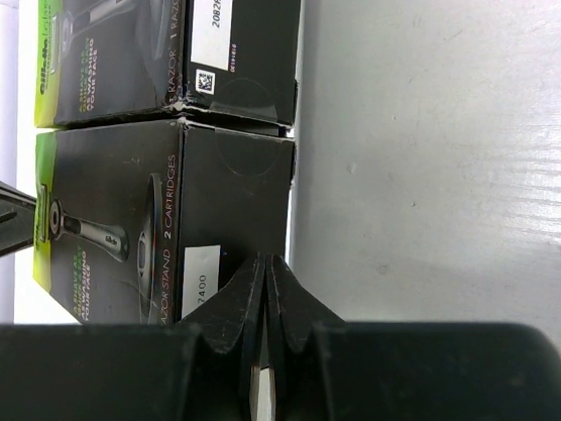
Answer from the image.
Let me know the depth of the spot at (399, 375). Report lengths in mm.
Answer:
32 mm
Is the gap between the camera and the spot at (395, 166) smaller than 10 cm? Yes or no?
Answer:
no
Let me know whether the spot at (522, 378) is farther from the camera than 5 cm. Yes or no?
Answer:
no
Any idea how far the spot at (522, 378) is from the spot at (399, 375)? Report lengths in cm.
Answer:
1 cm
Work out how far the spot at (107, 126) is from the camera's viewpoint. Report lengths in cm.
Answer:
16 cm
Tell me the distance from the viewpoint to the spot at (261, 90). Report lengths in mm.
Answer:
142 mm
